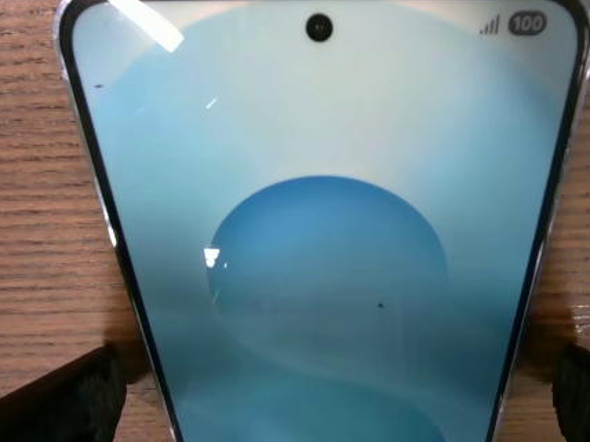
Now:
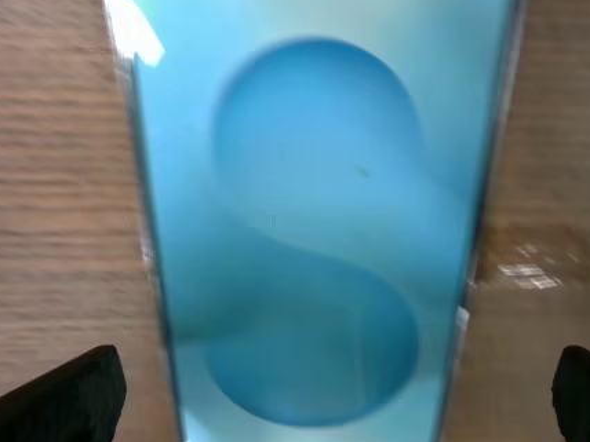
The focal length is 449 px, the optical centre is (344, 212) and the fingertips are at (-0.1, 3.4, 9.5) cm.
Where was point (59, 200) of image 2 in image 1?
[40, 305]
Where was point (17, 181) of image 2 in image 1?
out of view
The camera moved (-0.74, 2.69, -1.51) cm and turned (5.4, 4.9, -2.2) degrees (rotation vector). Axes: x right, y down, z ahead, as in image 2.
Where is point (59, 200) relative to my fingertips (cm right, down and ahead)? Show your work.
Match in image 1: (40, 305)
Lens distortion: small
With the camera's turn undone = (40, 305) rotated by (-5.4, -4.9, 2.2) degrees = (-33, 344)
Parallax in y = 344 - 200 = 144 px
Pixels from centre = 344 - 212 = 132 px
Depth = (focal length · move down - pixels from centre · move ahead) / parallax = (449 · 2.69 - 132 · (-1.51)) / 144 = (1207.81 - (-199.32)) / 144 = 1407.13 / 144 = 9.8 cm
Right of the camera = (x - centre x) · depth / focal length = (59 - 344) · 9.8 / 449 = -6.2 cm
Down from the camera = (y - centre y) · depth / focal length = (200 - 212) · 9.8 / 449 = -0.3 cm
From the fingertips = (right, down, depth) - fingertips = (-6.2, -0.3, 9.8) - (-0.1, 3.4, 9.5) = (-6.1, -3.7, 0.3) cm
Between the fingers? no
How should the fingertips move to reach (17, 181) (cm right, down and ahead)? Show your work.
Match in image 1: out of view, so can't triangulate
Depth ≈ 9.5 cm
Right of the camera = (x - centre x) · depth / focal length = (17 - 344) · 9.5 / 449 = -6.9 cm
Down from the camera = (y - centre y) · depth / focal length = (181 - 212) · 9.5 / 449 = -0.7 cm
From the fingertips = (right, down, depth) - fingertips = (-6.9, -0.7, 9.5) - (-0.1, 3.4, 9.5) = (-6.8, -4.1, 0.0) cm
Between the fingers? no
